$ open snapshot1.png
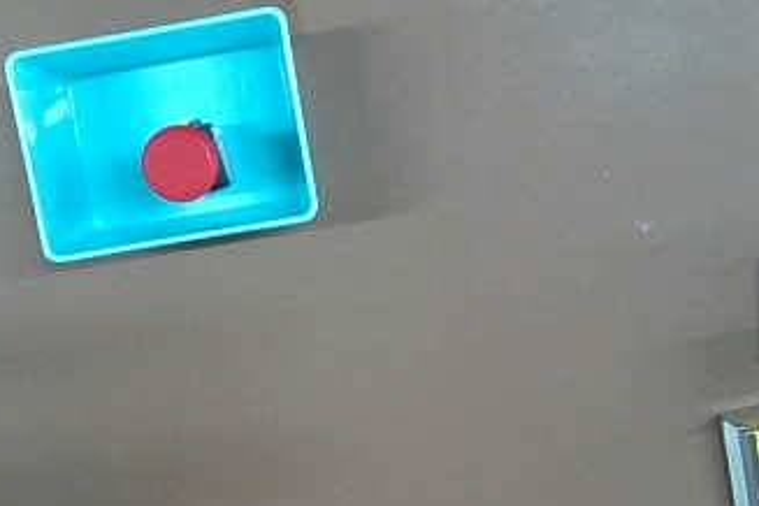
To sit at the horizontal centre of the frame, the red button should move right.
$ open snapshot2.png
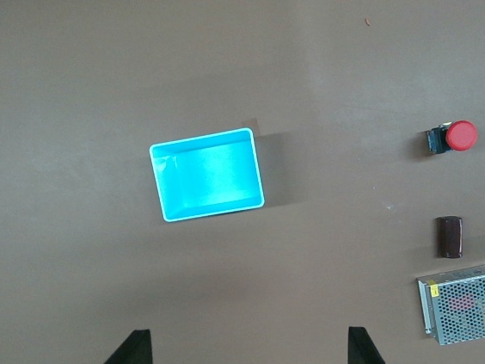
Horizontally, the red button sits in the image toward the right.
